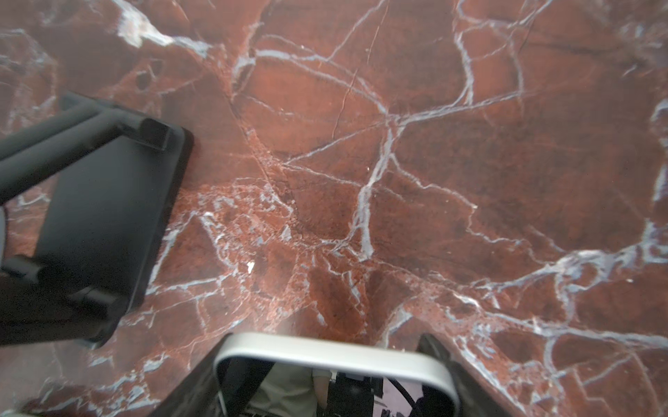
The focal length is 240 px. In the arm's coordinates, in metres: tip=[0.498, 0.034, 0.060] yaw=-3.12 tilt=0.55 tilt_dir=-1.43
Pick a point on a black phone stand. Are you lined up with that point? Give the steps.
Black phone stand: pixel (101, 216)
Where the gripper would land: (328, 306)
Gap right in the picture ≈ -0.138 m
Gap up in the picture ≈ 0.052 m
Picture right, in the arm's axes = (cos(yaw), sin(yaw)) = (cos(-3.12), sin(-3.12)) = (-1.000, -0.022)
Picture up, in the arm's axes = (-sin(yaw), cos(yaw)) = (0.022, -1.000)
Move = gap right × picture right + gap up × picture up = -0.138 × (-1.000, -0.022) + 0.052 × (0.022, -1.000) = (0.139, -0.049) m
Goal = tip + move = (0.498, 0.034) + (0.139, -0.049) = (0.637, -0.015) m
Length of the move = √(0.139² + (-0.049)²) = 0.147 m
Lined up (within 0.02 m)? 0.147 ≥ 0.02, so no
